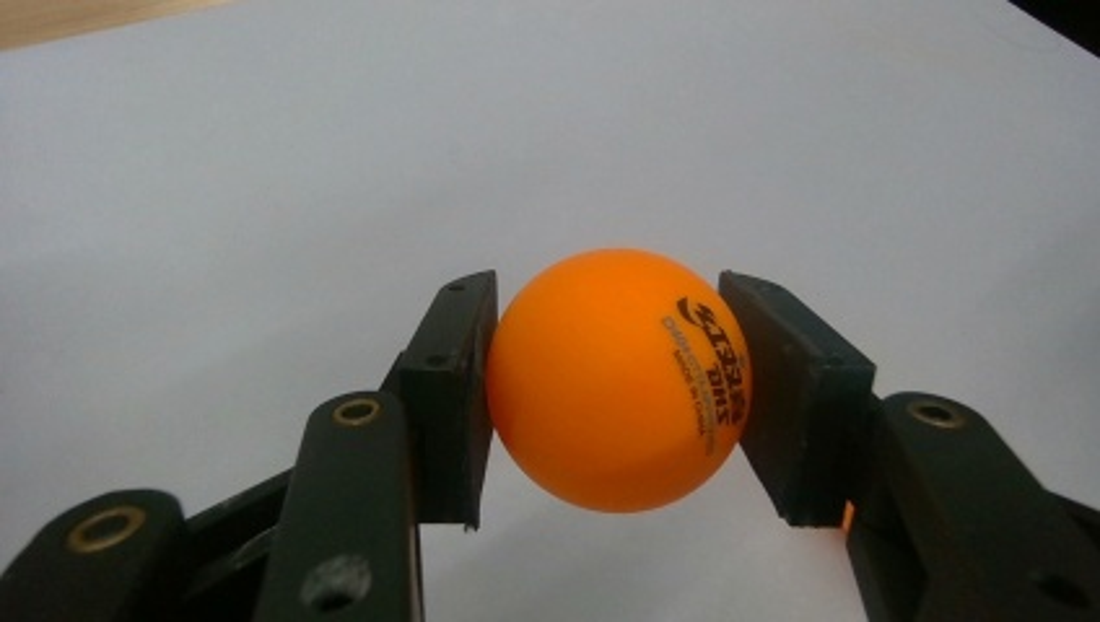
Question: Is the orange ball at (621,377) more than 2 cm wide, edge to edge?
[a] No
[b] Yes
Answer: [b]

